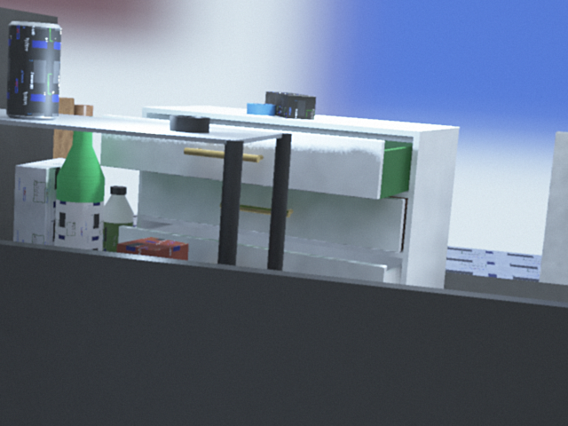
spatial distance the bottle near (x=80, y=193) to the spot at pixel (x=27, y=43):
1.1 ft.
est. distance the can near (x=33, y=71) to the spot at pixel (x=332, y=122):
1.8 ft.
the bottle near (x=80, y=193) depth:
4.8 ft.
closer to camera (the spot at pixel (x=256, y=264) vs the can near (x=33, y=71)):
The can near (x=33, y=71).
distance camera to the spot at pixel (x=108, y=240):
5.4 ft.
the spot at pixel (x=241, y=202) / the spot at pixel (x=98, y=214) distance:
0.8 ft.
